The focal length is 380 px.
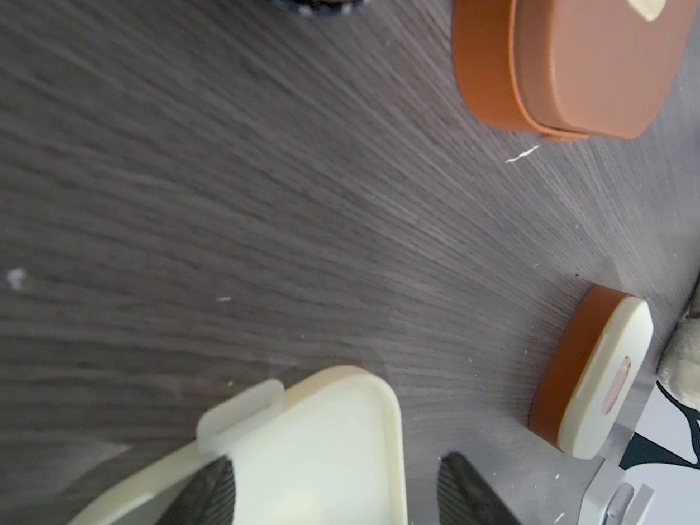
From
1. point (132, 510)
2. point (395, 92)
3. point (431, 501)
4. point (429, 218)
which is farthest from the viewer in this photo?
point (431, 501)

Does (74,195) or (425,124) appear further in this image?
(425,124)

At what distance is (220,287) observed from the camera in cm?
8.2

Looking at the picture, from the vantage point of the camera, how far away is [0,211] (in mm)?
54

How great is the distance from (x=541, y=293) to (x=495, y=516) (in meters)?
0.15

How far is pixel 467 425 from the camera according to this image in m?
0.19

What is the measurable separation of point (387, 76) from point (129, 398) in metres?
0.09

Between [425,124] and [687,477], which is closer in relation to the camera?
[425,124]

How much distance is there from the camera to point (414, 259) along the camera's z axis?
0.13m

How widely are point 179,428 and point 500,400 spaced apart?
7.13 inches

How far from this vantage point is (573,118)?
0.365 ft

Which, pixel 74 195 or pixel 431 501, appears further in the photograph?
pixel 431 501

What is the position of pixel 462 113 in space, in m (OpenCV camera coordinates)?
(0.035, -0.044, 0.121)

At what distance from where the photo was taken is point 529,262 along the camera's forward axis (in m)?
0.18

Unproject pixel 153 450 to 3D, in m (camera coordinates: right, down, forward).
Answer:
(-0.045, 0.040, 0.082)

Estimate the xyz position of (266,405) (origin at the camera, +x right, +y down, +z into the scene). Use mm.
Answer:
(-23, 36, 99)

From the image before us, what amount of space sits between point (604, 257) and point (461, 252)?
174mm

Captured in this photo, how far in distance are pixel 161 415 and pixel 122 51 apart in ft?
0.22

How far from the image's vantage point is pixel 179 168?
0.07 metres

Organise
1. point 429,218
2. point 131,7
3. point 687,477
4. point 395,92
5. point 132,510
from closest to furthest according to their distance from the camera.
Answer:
point 131,7
point 132,510
point 395,92
point 429,218
point 687,477

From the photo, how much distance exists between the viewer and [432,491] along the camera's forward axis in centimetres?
18.8

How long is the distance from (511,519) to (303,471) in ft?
0.21

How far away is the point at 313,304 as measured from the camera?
0.334ft
